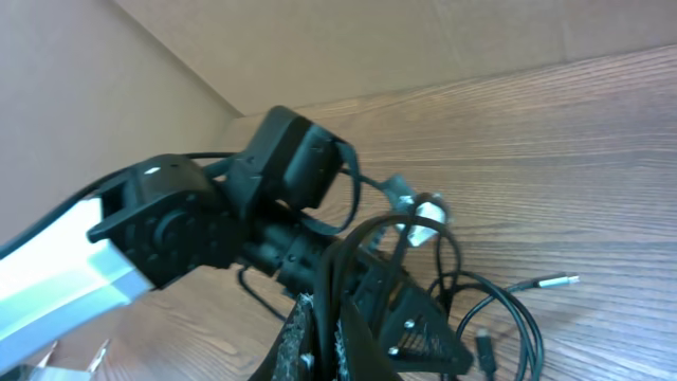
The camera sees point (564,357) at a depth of 32.9 centimeters.
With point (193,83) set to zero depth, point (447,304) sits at -55.7 centimeters.
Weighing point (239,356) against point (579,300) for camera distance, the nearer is point (579,300).
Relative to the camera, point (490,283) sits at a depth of 39.2 centimeters.
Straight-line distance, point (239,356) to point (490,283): 42.1 centimeters.
